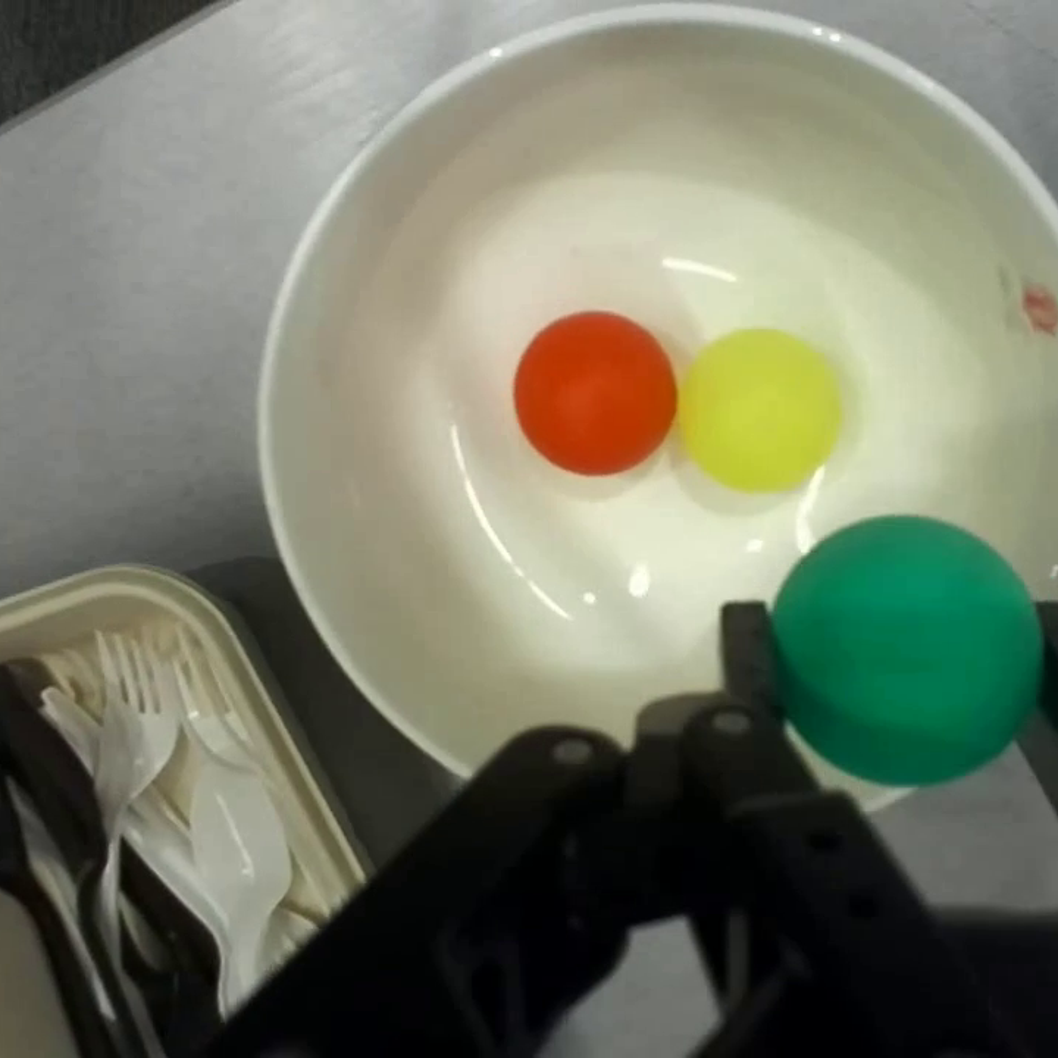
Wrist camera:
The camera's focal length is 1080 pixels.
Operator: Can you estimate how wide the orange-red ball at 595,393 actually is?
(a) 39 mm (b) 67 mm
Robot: (a)
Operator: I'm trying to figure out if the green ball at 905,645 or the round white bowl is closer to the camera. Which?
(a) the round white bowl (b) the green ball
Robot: (b)
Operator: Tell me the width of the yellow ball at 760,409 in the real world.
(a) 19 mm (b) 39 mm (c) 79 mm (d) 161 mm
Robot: (b)
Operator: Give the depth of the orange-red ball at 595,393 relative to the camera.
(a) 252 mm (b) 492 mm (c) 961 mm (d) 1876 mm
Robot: (a)
